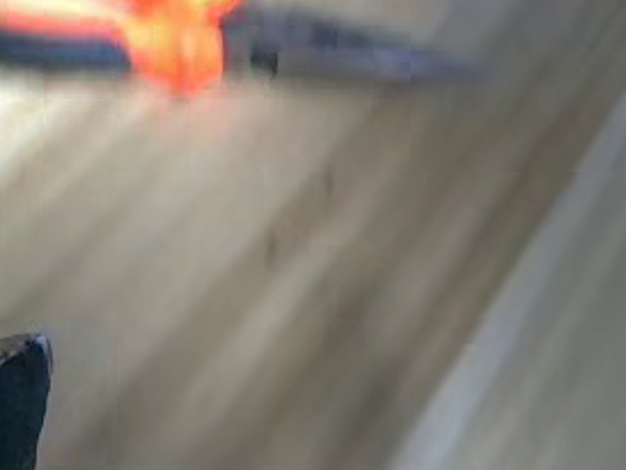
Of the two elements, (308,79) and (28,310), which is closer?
(28,310)

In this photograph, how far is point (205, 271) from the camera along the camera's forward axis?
0.216m

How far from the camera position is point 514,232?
0.235m

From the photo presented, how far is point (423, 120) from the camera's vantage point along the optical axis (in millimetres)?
257

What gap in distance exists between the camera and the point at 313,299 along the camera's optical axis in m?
0.214

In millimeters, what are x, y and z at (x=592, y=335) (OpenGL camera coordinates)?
(66, -24, -217)

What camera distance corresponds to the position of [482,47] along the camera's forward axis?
11.02 inches

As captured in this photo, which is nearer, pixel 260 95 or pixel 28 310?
pixel 28 310

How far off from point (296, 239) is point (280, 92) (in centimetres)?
5.3

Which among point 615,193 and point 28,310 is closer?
point 28,310

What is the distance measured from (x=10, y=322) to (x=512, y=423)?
114 mm

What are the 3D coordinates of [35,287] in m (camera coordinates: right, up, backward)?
(-0.065, -0.012, -0.207)

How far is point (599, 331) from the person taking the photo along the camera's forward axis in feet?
0.718

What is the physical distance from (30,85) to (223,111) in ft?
0.177

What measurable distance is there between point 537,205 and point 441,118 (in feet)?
0.124

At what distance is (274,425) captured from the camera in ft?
0.631

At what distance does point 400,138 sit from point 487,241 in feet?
0.130

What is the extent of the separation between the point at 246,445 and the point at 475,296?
0.069 meters

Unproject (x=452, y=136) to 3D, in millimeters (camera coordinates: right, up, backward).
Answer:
(38, 27, -255)

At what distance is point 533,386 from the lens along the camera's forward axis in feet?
0.678

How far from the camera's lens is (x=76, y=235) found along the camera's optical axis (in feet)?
0.714
